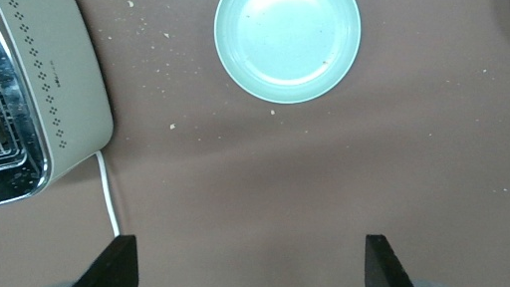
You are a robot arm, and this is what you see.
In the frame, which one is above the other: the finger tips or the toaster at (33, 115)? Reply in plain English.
In the frame, the toaster at (33, 115) is above the finger tips.

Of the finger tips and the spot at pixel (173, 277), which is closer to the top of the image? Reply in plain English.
The finger tips are nearer the top of the image than the spot at pixel (173, 277).

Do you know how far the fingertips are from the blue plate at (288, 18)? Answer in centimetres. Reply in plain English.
Straight-line range from the fingertips to the blue plate at (288, 18): 41.2 centimetres.

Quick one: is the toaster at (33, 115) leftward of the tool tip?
Yep

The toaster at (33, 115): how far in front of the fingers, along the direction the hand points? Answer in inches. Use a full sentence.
Projected onto the approach axis, the distance from the fingertips to the toaster at (33, 115) comes to 9.1 inches.

